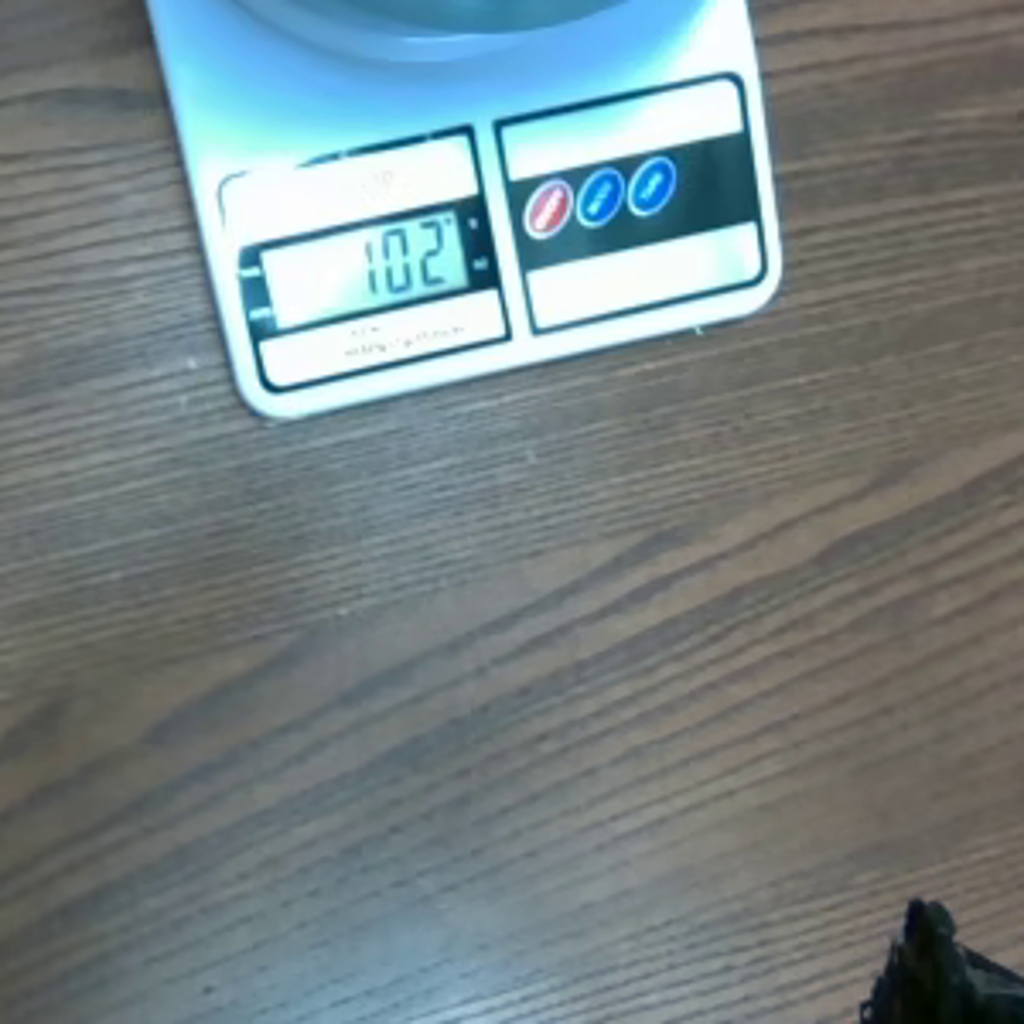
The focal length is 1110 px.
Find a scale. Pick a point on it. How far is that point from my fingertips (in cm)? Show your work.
Where the fingertips would meet: pixel (355, 987), depth ≈ 9.5 cm
Scale: pixel (486, 206), depth ≈ 29.0 cm
Forward = object depth - fingertip depth = 29.0 - 9.5 = 19.5 cm
Right of the fingertips ≈ 3.2 cm
Down from the fingertips ≈ -13.6 cm
Straight-line distance = sqrt(forward^2 + right^2 + down^2) = sqrt(19.5^2 + 3.2^2 + (-13.6)^2) = 24.0 cm
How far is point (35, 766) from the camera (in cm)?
31.1
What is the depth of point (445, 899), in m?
0.326
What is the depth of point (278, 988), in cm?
32.4
